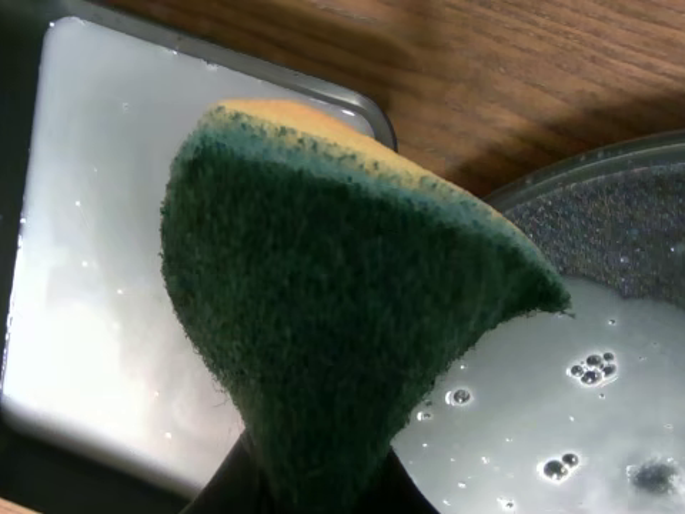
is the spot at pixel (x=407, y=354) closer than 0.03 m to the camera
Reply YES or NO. NO
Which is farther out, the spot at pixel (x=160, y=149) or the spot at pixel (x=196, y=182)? spot at pixel (x=160, y=149)
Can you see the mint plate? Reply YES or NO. NO
